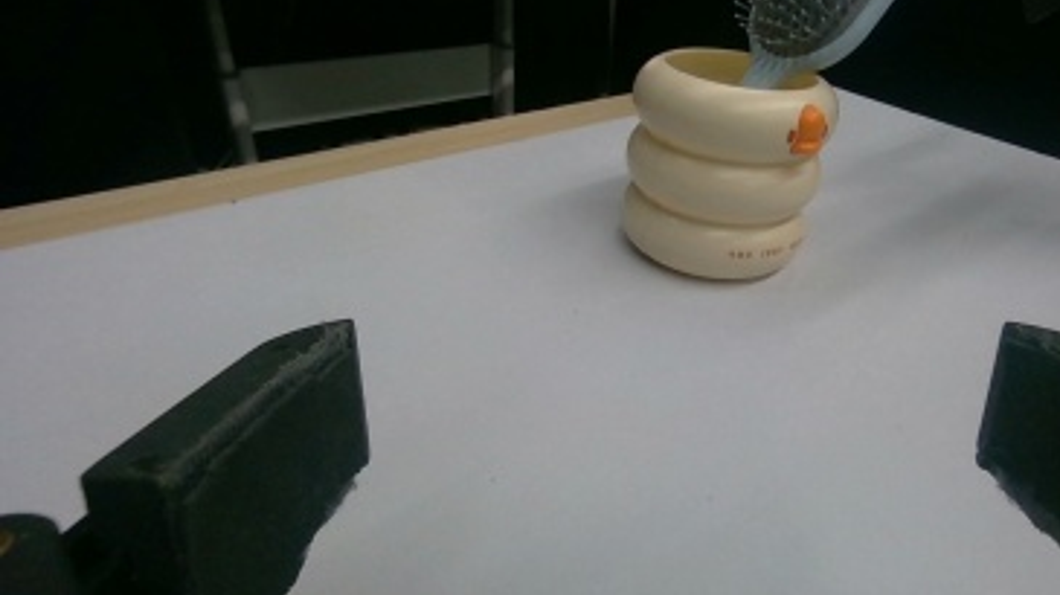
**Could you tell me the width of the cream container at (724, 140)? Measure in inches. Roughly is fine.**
~4 in

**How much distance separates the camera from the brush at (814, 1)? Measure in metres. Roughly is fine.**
~0.30 m

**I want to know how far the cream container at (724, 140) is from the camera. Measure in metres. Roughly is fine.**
~0.29 m

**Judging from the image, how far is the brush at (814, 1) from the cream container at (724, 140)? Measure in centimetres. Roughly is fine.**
~9 cm

